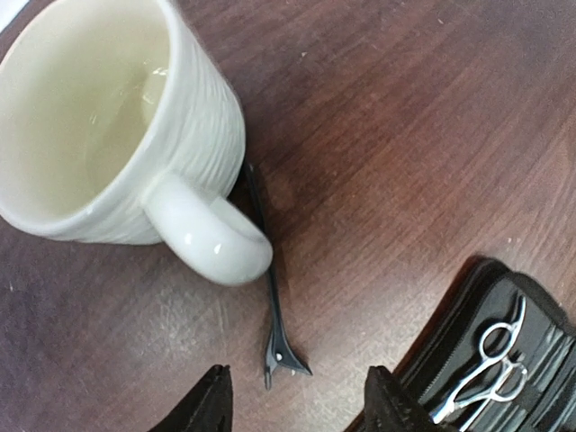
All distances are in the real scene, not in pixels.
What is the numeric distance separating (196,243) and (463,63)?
18.8 centimetres

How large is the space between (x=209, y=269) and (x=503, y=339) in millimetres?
170

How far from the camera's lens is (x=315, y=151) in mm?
154

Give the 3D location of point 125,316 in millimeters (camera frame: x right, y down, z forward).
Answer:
(-98, 53, 151)

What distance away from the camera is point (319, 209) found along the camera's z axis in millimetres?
153

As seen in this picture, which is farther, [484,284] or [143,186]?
[484,284]

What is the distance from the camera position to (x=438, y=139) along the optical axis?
154mm

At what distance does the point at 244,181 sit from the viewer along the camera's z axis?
15.2 centimetres

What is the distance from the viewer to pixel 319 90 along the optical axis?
0.154 meters

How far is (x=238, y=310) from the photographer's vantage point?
0.152 meters

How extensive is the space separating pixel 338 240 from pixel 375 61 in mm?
105

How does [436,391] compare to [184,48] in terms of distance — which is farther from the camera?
[436,391]

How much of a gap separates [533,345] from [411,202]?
13.1 centimetres

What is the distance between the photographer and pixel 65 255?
15.1 cm

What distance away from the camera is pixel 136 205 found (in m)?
0.078

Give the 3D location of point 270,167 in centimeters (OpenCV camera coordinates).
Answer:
(-1.3, -2.9, 15.3)

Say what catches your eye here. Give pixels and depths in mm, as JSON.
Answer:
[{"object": "black clip", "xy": [274, 306], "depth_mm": 146}, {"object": "counter", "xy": [423, 153], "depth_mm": 154}, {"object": "white mug", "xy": [117, 126], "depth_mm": 145}]
